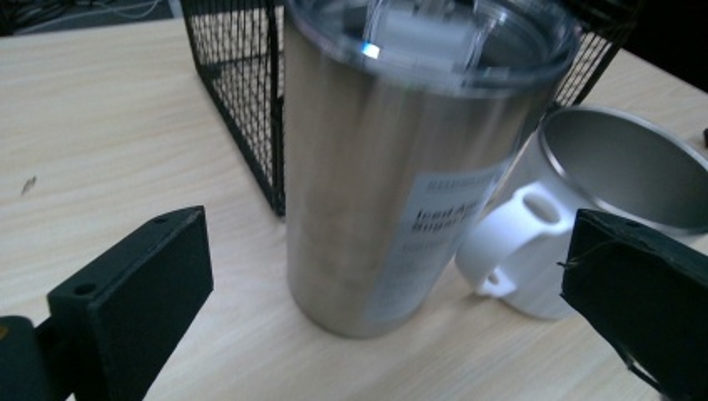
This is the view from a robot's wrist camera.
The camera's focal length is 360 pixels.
Q1. distance from the white handle at <508, 243> to the spot at <366, 161>? Write "skip" for anything that's not in the picture.
A1. 8.2 cm

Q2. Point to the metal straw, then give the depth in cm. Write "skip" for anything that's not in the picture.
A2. skip

